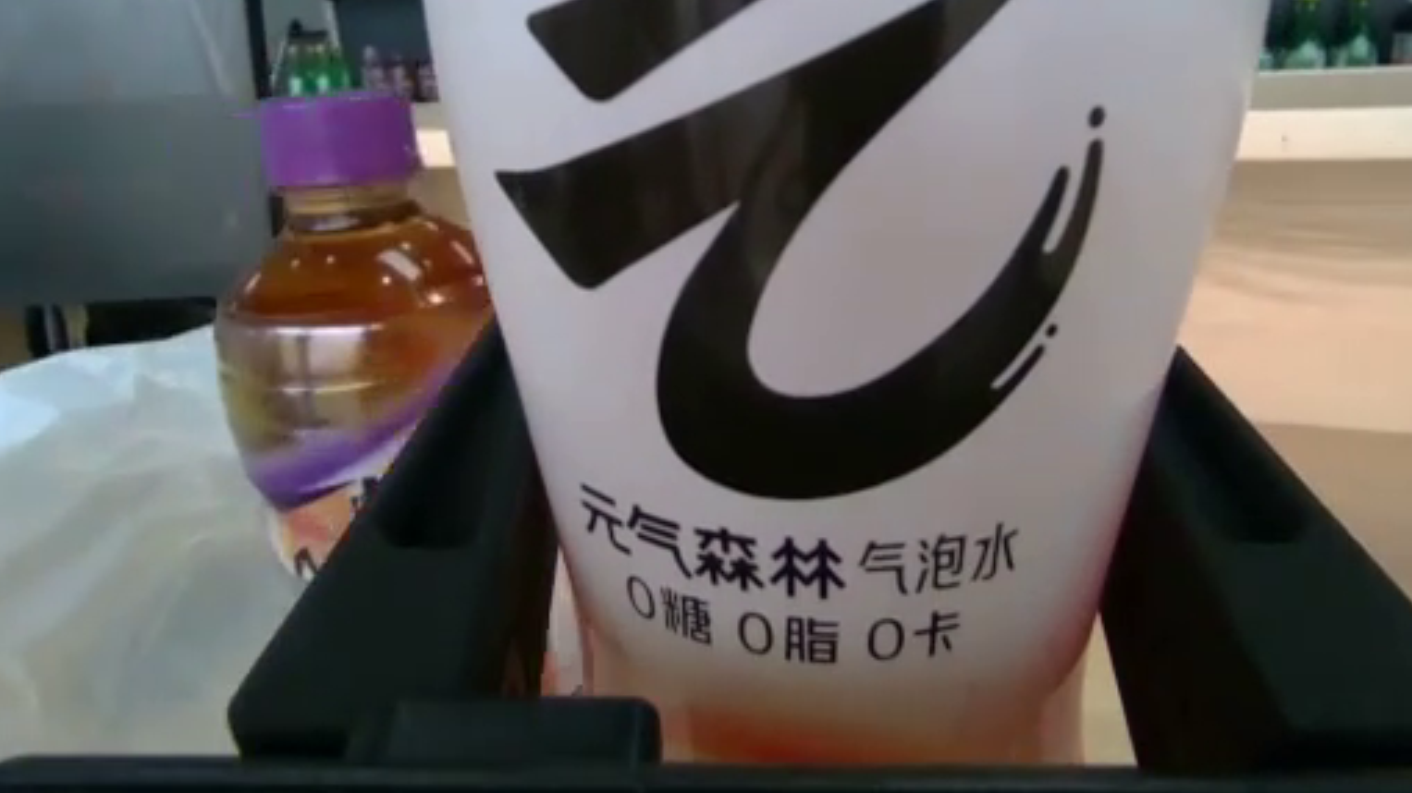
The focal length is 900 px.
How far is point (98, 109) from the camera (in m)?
0.449
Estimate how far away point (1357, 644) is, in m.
0.067
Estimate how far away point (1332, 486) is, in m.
0.394
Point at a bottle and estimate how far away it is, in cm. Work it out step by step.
Pixel: (356, 311)
Edge pixels: (299, 572), (398, 102)
Size in pixels = sqrt((398 - 299)**2 + (572 - 102)**2) = 480 px
Actual size ~ 9.5 cm
Distance from the camera = focal length * actual size / size in pixels = 900 * 9.5 / 480 = 17.8 cm
